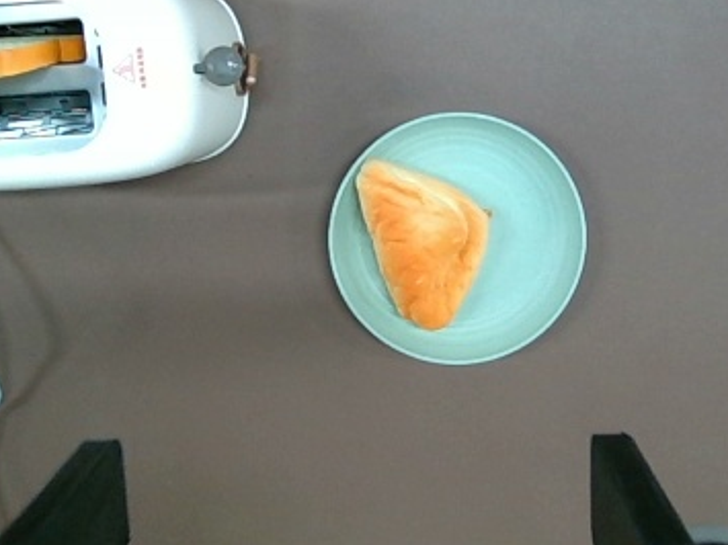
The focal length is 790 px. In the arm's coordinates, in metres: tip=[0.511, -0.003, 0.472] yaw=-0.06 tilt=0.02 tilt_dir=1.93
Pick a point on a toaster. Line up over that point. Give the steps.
Toaster: at (144, 78)
Where the gripper would land: (411, 161)
Offset right in the picture ≈ -0.151 m
Offset up in the picture ≈ 0.069 m
Picture right, in the arm's axes = (cos(yaw), sin(yaw)) = (cos(-0.06), sin(-0.06)) = (0.998, -0.060)
Picture up, in the arm's axes = (-sin(yaw), cos(yaw)) = (0.060, 0.998)
Move = offset right × picture right + offset up × picture up = -0.151 × (0.998, -0.060) + 0.069 × (0.060, 0.998) = (-0.147, 0.078) m
Goal = tip + move = (0.511, -0.003) + (-0.147, 0.078) = (0.364, 0.075) m
Distance to move = √((-0.147)² + 0.078²) = 0.166 m
Lined up before moving (within 0.02 m)? 0.166 ≥ 0.02, so no
